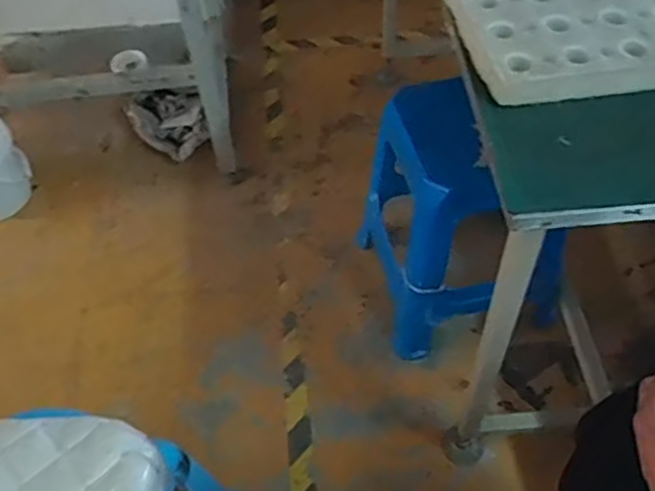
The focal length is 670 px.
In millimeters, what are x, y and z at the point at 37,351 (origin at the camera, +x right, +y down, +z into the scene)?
(-612, 225, 1436)

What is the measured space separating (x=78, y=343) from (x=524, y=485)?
0.98 meters

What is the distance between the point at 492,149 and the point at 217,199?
3.323 ft

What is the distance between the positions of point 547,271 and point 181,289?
0.82m

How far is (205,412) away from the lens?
1.30m

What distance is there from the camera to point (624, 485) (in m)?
0.65

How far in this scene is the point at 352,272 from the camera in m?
1.50

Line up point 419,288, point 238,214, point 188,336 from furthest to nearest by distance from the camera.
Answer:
point 238,214 > point 188,336 > point 419,288

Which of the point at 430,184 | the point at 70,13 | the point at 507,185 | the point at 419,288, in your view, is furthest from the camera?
the point at 70,13

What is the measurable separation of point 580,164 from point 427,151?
0.43 metres

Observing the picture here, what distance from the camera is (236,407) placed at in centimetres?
131.3

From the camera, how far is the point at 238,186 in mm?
1653

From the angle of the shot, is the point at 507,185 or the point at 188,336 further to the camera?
the point at 188,336

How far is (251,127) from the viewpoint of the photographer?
169.0 centimetres

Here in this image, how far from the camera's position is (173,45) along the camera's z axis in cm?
182.0

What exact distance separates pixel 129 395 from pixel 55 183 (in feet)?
2.35

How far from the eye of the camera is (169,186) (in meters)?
1.66

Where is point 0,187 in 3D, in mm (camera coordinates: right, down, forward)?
(-765, -134, 1599)

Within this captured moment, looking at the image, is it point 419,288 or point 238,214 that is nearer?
point 419,288

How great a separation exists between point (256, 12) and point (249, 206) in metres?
0.87

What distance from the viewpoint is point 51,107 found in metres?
1.76

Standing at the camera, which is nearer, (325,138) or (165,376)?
(165,376)

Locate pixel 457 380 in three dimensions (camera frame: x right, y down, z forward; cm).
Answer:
(27.2, 28.3, 139.3)
